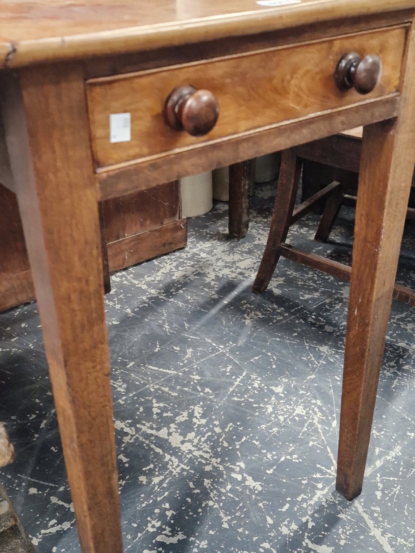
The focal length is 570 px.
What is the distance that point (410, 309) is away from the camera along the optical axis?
1821 millimetres

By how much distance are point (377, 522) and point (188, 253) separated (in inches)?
47.2

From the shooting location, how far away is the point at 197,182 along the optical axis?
231 centimetres

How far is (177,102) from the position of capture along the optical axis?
587 millimetres

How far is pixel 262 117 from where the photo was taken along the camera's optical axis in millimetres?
678

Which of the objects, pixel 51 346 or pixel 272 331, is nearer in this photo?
pixel 51 346

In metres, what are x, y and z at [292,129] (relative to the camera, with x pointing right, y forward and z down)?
(0.11, 0.72, -0.18)

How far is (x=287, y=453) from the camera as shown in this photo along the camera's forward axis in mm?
1291

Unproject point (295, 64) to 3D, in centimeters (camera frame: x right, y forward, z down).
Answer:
(11, 68, -25)

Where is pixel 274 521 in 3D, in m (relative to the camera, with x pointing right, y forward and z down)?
(0.13, 1.14, 0.48)

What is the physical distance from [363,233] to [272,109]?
1.20 ft

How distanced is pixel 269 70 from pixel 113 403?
1018 millimetres

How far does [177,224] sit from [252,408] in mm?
875

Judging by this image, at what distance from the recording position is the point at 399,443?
1.33 m

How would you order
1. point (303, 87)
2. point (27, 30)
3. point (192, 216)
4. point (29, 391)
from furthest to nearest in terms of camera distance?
point (192, 216), point (29, 391), point (303, 87), point (27, 30)

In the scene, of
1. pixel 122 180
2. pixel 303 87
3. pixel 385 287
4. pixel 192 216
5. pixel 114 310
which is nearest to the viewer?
pixel 122 180

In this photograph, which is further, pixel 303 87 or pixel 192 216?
pixel 192 216

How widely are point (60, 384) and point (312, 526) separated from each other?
70 centimetres

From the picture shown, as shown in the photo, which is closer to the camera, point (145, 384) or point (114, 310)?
point (145, 384)

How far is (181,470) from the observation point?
1248 mm

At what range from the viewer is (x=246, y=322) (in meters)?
1.73

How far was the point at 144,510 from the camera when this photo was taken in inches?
45.7

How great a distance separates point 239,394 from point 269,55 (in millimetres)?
976
